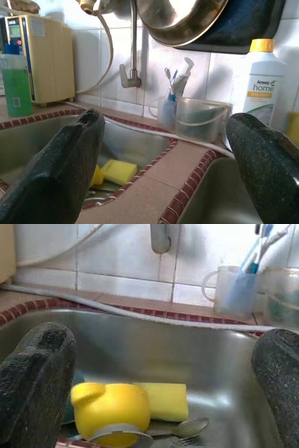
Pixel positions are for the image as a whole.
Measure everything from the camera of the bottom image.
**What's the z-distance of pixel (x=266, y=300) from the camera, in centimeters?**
49

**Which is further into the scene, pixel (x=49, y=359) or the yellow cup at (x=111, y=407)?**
yellow cup at (x=111, y=407)

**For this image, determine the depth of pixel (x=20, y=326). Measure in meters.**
0.49

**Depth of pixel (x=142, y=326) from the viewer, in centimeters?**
53

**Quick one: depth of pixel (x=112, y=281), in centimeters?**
61

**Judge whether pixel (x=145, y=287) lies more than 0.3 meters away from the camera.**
Yes.

